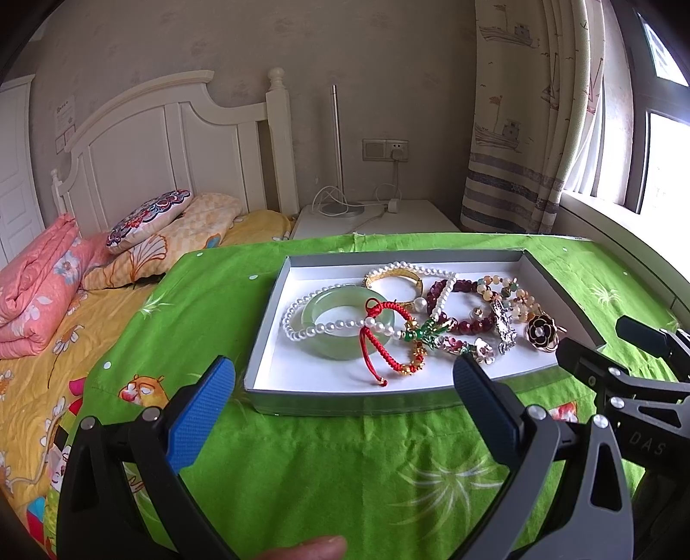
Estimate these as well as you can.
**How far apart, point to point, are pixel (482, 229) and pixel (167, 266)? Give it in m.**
~0.923 m

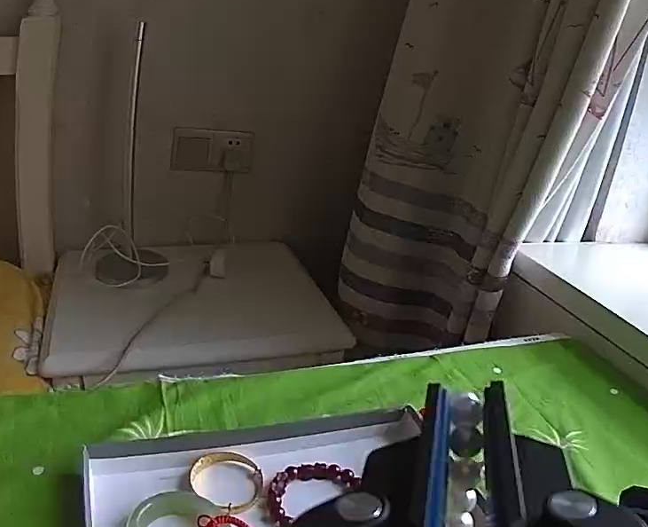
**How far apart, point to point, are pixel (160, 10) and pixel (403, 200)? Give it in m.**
~0.608 m

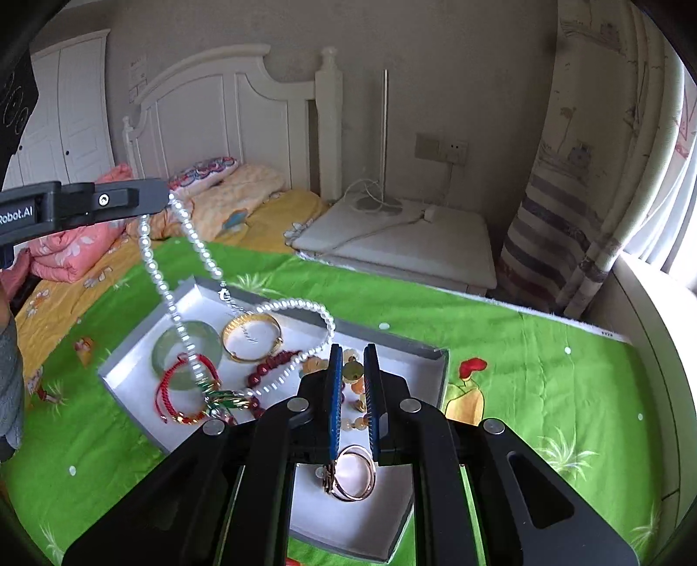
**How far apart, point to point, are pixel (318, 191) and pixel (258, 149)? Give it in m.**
~0.315 m

